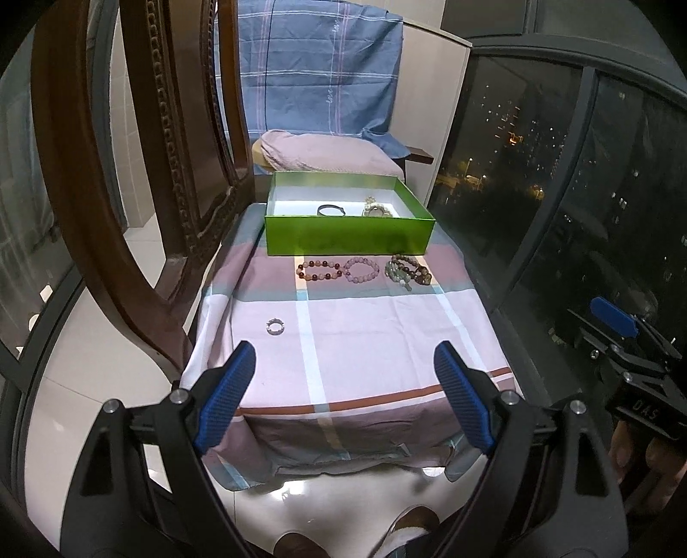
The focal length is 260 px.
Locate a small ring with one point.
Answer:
(275,326)

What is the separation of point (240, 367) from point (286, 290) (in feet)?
0.863

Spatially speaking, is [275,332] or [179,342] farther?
[275,332]

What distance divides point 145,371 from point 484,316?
863 millimetres

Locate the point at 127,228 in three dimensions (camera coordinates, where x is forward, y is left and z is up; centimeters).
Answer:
(104.5, 115.3, 24.0)

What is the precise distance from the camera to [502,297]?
88.0cm

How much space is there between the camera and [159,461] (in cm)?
39.5

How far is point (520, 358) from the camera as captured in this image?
0.758 m

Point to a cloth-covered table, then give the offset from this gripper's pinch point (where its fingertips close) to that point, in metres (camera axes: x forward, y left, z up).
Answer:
(365, 339), offset (0.178, -0.027, -0.045)

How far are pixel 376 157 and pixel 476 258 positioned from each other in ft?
2.324

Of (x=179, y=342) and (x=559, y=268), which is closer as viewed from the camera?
(x=179, y=342)

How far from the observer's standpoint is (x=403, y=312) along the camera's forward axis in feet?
1.149

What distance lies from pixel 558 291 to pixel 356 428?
2.550 feet

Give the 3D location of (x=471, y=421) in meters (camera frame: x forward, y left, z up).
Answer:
(0.068, -0.041, -0.048)

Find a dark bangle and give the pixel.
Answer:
(331, 209)

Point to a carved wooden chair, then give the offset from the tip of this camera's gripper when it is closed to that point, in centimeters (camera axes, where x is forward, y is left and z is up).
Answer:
[159, 150], offset (4.8, 16.9, 14.7)

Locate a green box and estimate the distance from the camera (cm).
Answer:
[348, 235], 40.5 cm

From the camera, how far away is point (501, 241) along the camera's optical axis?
923 mm

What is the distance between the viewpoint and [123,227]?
39.53 inches

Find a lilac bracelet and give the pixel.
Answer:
(363, 270)

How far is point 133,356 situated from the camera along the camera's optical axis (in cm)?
59.8

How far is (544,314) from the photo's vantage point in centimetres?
68.6

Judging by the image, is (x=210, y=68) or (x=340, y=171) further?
(x=340, y=171)
